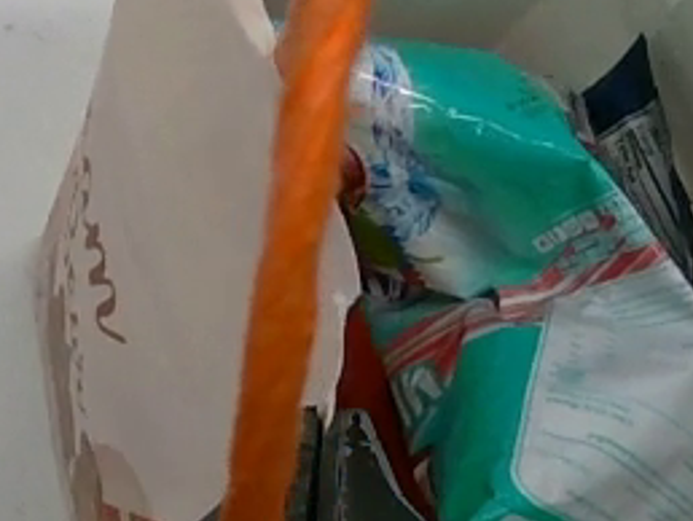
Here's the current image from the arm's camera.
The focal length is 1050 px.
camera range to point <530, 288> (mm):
189
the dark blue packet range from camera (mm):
246
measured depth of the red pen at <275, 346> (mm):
red pen not found
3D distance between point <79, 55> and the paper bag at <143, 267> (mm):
262
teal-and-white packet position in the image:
<573, 371>
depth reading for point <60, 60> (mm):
427
